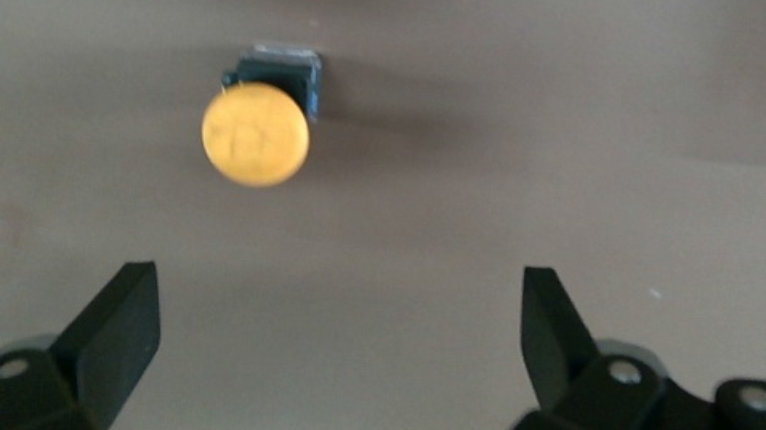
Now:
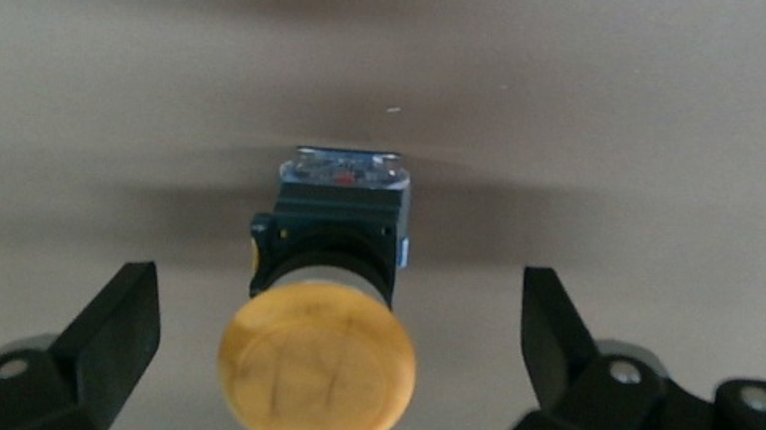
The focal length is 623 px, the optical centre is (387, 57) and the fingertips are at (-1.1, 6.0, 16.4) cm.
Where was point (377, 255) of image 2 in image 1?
[295, 92]
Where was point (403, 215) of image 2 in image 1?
[313, 79]
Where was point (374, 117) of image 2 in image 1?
[301, 28]
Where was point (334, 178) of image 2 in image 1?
[273, 60]
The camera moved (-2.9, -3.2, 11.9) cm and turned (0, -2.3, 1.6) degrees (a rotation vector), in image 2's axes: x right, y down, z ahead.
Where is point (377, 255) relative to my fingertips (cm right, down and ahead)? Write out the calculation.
In image 1: (295, 92)
Lens distortion: small
Corrected for the turn = (295, 92) rotated by (0, 2.3, -1.6) degrees = (321, 94)
Shift in y = 94 - 255 = -161 px
Pixels from centre = 94 - 57 = 37 px
Depth = (focal length × move down - pixels from centre × move ahead) / shift = (623 × (-3.2) - 37 × 11.9) / (-161) = (-1993.6 - 440.3) / (-161) = -2433.9 / (-161) = 15.1 cm
Right of the camera = (x - centre x) × depth / focal length = (377 - 387) × 15.1 / 623 = -0.2 cm
Down from the camera = (y - centre y) × depth / focal length = (255 - 57) × 15.1 / 623 = 4.8 cm
From the fingertips = (right, down, depth) - fingertips = (-0.2, 4.8, 15.1) - (-1.1, 6.0, 16.4) = (0.9, -1.2, -1.3) cm
Is that point where the fingertips would close? maybe
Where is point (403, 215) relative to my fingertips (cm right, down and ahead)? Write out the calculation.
In image 1: (313, 79)
Lens distortion: small
Corrected for the turn = (313, 79) rotated by (0, 2.3, -1.6) degrees = (339, 81)
Shift in y = 81 - 215 = -134 px
Pixels from centre = 81 - 57 = 24 px
Depth = (focal length × move down - pixels from centre × move ahead) / shift = (623 × (-3.2) - 24 × 11.9) / (-134) = (-1993.6 - 285.6) / (-134) = -2279.2 / (-134) = 17.0 cm
Right of the camera = (x - centre x) × depth / focal length = (403 - 387) × 17.0 / 623 = 0.4 cm
Down from the camera = (y - centre y) × depth / focal length = (215 - 57) × 17.0 / 623 = 4.3 cm
From the fingertips = (right, down, depth) - fingertips = (0.4, 4.3, 17.0) - (-1.1, 6.0, 16.4) = (1.5, -1.7, 0.6) cm
Is that point where the fingertips would close? maybe
